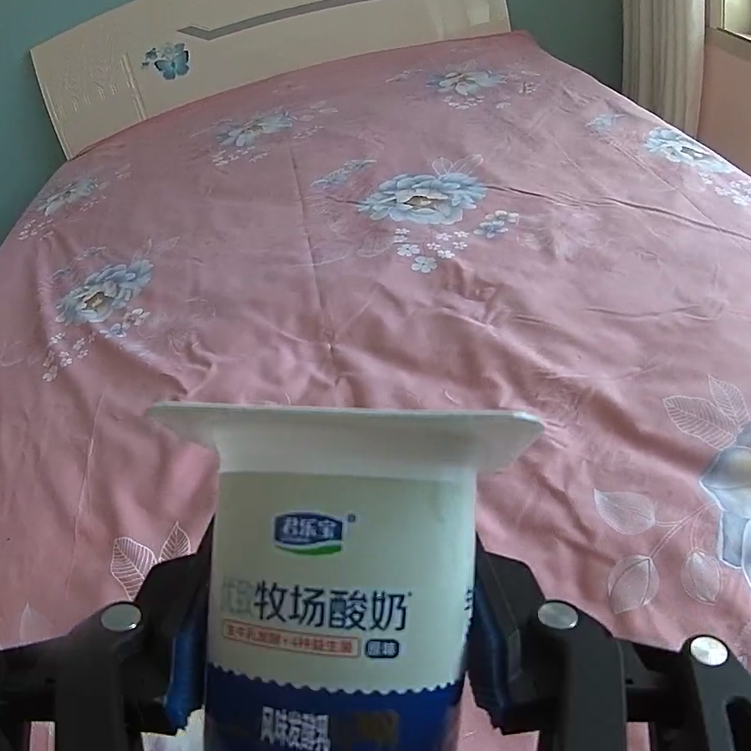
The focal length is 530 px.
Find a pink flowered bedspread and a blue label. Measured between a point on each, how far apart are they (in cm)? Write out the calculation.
Pink flowered bedspread: pixel (450, 225), depth ≈ 80.1 cm
Blue label: pixel (302, 531), depth ≈ 7.4 cm
Difference in the image plane ≈ 32.9 cm
Depth difference = 80.1 − 7.4 = 72.7 cm
Distance = √(difference in the image plane² + depth difference²) = √(32.9² + 72.7²) = 79.8 cm
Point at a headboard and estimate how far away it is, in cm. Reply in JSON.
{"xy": [245, 23], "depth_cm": 154.2}
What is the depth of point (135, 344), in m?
0.767
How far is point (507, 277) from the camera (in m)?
0.680
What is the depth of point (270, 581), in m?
0.073
